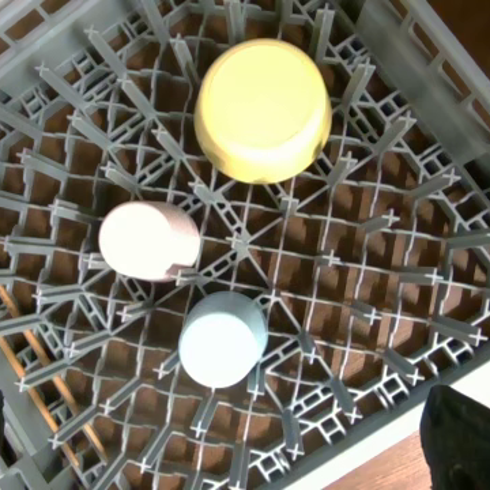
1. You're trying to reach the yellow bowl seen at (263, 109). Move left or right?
Right
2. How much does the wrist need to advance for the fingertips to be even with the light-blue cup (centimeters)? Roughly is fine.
20 centimetres
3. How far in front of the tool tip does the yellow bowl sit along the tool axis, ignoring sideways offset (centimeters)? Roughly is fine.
29 centimetres
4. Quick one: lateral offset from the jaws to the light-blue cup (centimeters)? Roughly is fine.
1 centimetre to the right
